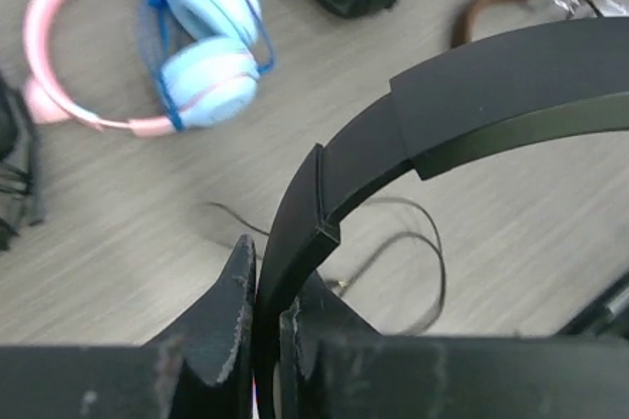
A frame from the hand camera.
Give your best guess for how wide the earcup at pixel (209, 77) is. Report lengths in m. To grasp the earcup at pixel (209, 77), the gripper must open about 0.08 metres.
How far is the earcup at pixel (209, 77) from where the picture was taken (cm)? The distance from the camera to the earcup at pixel (209, 77) is 47 centimetres.
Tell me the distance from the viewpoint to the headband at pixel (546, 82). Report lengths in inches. The distance from the camera to the headband at pixel (546, 82) is 3 inches.
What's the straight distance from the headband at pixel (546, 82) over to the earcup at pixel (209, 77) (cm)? The distance separating the headband at pixel (546, 82) and the earcup at pixel (209, 77) is roughly 41 centimetres.
